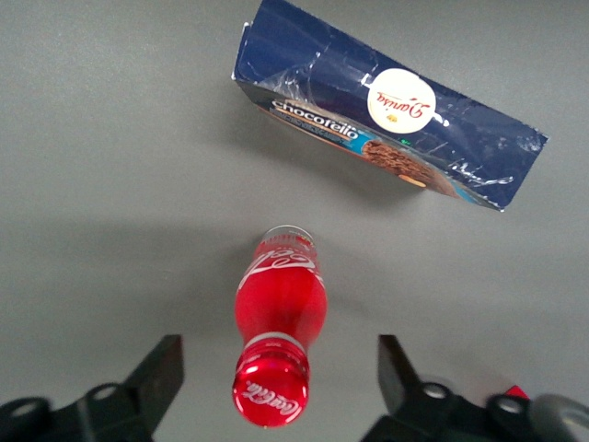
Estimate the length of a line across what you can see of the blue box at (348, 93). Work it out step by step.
True size ≈ 15.1 cm
Endpoints: (242, 39), (521, 182)
Size in the image = sqrt((521 - 242)^2 + (182 - 39)^2) = 314 px
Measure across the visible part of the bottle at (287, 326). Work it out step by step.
True size ≈ 4.3 cm
Endpoints: (237, 325), (321, 327)
Size in the image = sqrt((321 - 237)^2 + (327 - 325)^2) = 84 px
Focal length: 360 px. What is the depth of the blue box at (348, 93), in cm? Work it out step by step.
Distance from the camera = focal length * true size / size in the image = 360 * 15.1 / 314 = 17.3 cm
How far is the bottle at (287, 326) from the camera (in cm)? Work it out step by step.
Distance from the camera = focal length * true size / size in the image = 360 * 4.3 / 84 = 18.4 cm
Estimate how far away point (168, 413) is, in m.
0.328
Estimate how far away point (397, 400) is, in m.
0.107
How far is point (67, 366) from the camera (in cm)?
31.8
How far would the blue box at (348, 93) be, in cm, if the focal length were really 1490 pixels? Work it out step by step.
Distance from the camera = focal length * true size / size in the image = 1490 * 15.1 / 314 = 71.7 cm
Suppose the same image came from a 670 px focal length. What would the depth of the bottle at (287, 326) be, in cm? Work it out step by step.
Distance from the camera = focal length * true size / size in the image = 670 * 4.3 / 84 = 34.3 cm
